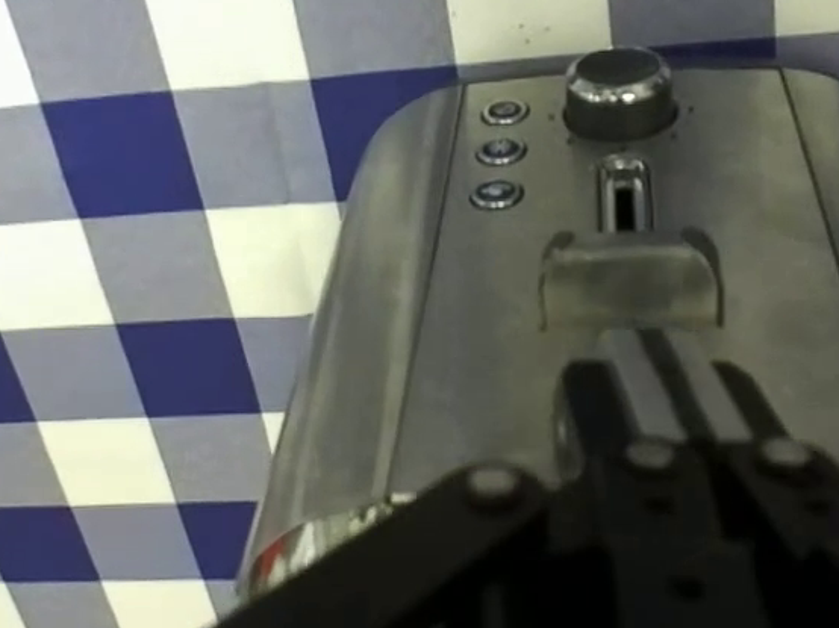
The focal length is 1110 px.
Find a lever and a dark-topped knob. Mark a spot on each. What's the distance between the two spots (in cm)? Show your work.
Lever: at (632, 283), depth: about 19.4 cm
Dark-topped knob: at (620, 93), depth: about 24.8 cm
Gap across the image: about 4.3 cm
Depth gap = 24.8 - 19.4 = 5.4 cm
Straight-line distance = sqrt(gap across the image^2 + depth gap^2) = sqrt(4.3^2 + 5.4^2) = 6.9 cm
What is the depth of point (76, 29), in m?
0.325
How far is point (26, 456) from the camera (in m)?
0.419
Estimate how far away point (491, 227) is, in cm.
23.5
